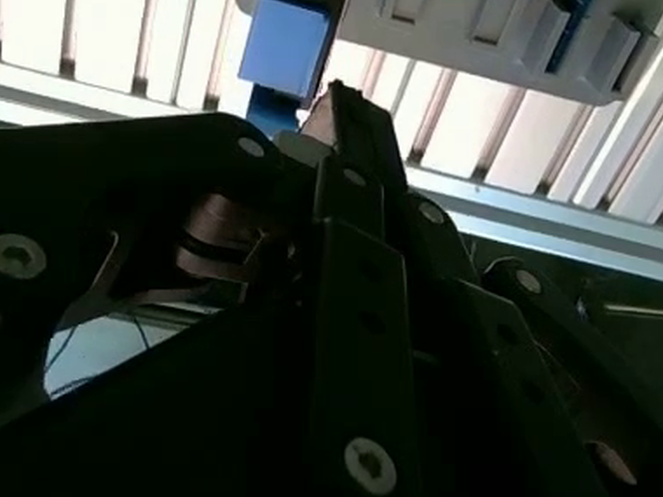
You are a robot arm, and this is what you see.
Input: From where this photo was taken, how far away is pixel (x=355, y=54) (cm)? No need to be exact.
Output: ~36 centimeters
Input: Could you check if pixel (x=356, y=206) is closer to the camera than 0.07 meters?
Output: No
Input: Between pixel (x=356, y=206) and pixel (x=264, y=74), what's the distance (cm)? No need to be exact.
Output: ~10 centimeters
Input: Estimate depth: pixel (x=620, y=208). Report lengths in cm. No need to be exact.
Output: ~41 centimeters
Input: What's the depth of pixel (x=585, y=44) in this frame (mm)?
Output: ~346 millimeters
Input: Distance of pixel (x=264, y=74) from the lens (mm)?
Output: ~197 millimeters
